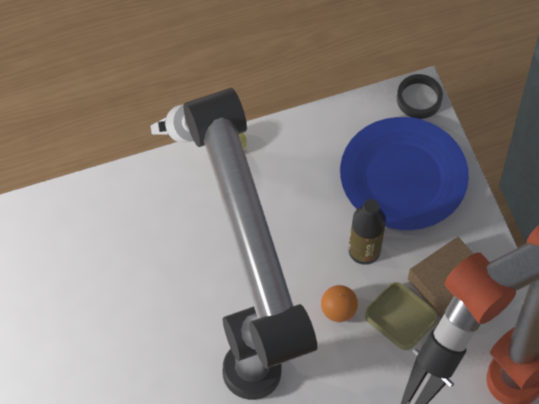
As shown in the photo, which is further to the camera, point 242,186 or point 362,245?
point 362,245

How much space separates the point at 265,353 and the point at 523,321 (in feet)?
1.694

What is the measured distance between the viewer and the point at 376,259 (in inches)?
174.29

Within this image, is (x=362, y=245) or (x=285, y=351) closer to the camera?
(x=285, y=351)

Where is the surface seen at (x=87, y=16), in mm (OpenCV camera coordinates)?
(-453, -461, 5502)

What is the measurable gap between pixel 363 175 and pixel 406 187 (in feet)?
0.297

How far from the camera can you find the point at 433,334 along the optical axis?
3.889 metres

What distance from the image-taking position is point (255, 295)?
12.825 feet

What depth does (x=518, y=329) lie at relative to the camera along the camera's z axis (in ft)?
13.394

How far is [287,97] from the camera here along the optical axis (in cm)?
541.2

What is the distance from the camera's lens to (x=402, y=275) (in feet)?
14.489

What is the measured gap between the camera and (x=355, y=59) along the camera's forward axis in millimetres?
5469

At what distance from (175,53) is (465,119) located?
73.1 cm

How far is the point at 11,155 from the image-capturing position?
17.426ft

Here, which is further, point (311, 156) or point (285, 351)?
point (311, 156)

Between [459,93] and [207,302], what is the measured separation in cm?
129.7

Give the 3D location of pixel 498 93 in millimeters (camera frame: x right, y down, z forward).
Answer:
(561, -266, 5435)

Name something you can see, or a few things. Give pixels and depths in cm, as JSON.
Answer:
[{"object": "tray", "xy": [401, 316], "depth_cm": 437.1}]
